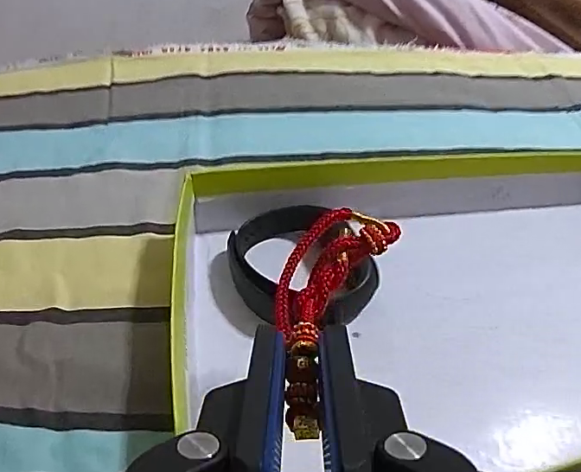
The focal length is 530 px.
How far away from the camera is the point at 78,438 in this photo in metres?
0.170

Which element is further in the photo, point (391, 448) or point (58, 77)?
point (58, 77)

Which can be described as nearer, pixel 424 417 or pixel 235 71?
pixel 424 417

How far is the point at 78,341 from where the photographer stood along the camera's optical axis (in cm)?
20.1

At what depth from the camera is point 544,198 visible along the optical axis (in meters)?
0.268

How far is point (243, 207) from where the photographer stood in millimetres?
242

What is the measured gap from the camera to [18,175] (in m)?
0.278

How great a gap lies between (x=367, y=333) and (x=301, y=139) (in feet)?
0.473

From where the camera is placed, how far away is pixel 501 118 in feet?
1.130

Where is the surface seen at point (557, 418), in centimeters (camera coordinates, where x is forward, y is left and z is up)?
(17.8, -10.2, -7.2)

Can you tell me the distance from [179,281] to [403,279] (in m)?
0.099

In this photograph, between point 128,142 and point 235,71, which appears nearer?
point 128,142

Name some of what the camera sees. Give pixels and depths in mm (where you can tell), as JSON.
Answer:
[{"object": "shallow green-rimmed box", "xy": [181, 291], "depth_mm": 186}, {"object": "red beaded cord", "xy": [311, 283]}]

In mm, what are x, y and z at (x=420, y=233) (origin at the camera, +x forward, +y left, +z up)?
(252, -63, 1)

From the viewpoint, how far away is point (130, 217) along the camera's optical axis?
25.7 cm

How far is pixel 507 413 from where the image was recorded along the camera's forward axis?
181 mm

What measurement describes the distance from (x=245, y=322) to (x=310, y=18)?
54.8cm

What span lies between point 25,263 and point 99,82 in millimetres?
182
